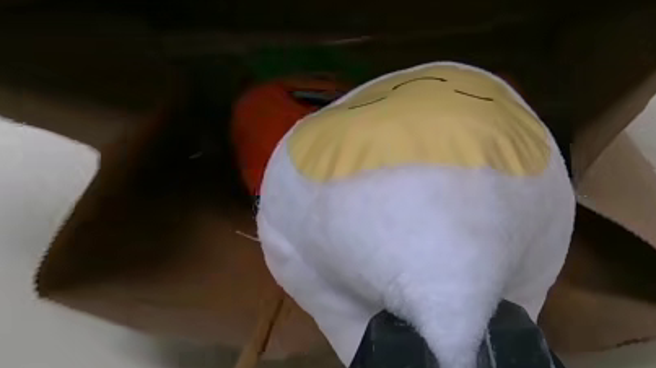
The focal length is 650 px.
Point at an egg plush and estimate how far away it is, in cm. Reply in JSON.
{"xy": [417, 199], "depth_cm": 9.3}
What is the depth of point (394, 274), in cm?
8.7
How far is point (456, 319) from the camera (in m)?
0.08
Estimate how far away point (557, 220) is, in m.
0.11
